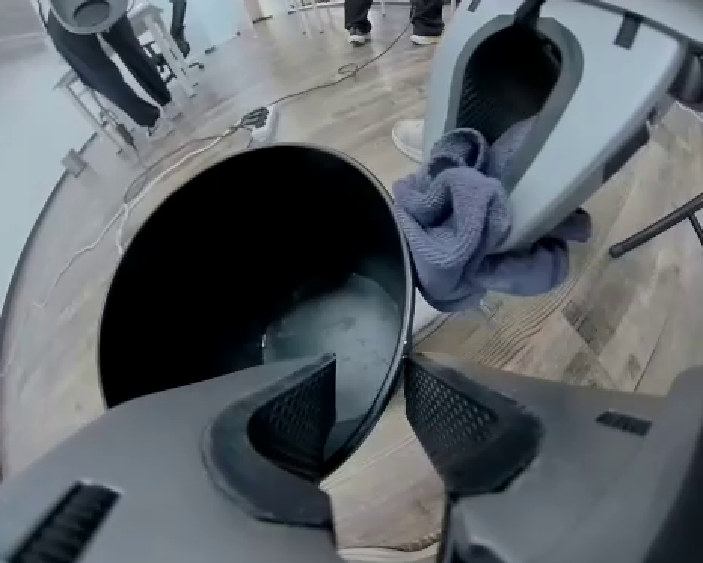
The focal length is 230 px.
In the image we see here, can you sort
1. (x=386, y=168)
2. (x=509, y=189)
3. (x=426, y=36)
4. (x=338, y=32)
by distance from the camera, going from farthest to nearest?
(x=338, y=32) → (x=426, y=36) → (x=386, y=168) → (x=509, y=189)

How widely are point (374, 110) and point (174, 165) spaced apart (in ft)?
2.673

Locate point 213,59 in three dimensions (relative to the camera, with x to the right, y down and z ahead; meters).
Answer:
(-1.899, -2.770, 1.880)

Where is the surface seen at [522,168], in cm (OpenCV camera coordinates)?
(7.0, -4.5, 7.1)

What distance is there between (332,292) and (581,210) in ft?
0.733

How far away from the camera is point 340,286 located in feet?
0.786

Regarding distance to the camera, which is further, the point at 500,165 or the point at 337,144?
the point at 337,144

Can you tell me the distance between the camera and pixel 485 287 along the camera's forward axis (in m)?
0.105

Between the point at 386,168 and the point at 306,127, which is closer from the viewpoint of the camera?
the point at 386,168

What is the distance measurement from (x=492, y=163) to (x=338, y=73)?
106.3 cm

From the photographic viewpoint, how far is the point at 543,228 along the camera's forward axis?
3.17 inches

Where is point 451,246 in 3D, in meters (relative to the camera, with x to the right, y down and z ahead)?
(0.043, -0.014, 0.091)

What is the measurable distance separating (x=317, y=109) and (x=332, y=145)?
0.251m

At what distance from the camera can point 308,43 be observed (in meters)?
1.122

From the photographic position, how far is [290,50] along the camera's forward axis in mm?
1110

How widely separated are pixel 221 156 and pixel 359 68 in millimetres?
691

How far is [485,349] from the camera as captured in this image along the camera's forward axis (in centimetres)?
28.9

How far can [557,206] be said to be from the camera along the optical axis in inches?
2.59

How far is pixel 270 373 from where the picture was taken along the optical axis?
0.245 feet

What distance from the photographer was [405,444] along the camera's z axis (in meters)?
0.270

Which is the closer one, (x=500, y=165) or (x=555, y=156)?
(x=555, y=156)

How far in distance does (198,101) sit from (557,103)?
1835 mm

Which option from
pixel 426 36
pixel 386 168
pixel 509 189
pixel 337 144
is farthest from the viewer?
pixel 426 36
